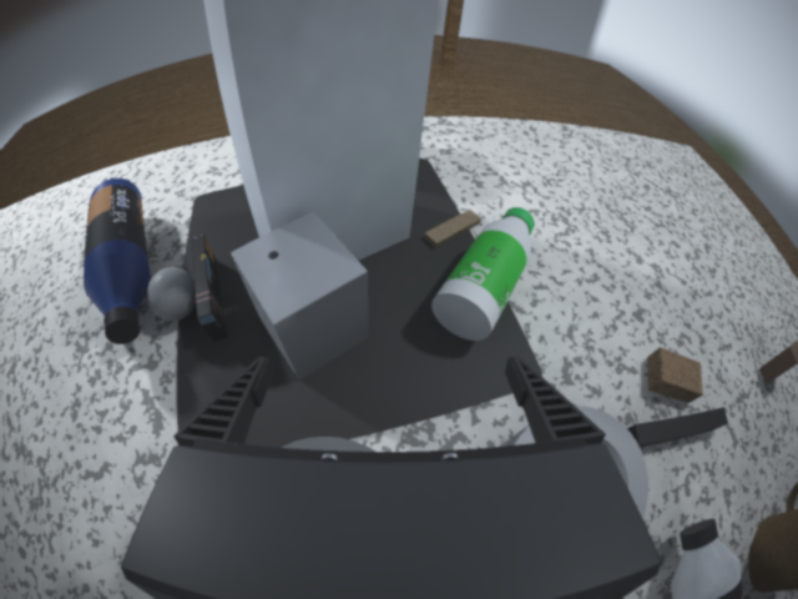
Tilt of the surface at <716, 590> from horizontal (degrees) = 33
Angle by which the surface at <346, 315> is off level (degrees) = 90
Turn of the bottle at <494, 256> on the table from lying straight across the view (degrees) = 58
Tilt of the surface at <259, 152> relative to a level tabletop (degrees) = 90
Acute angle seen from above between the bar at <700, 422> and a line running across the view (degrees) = 1
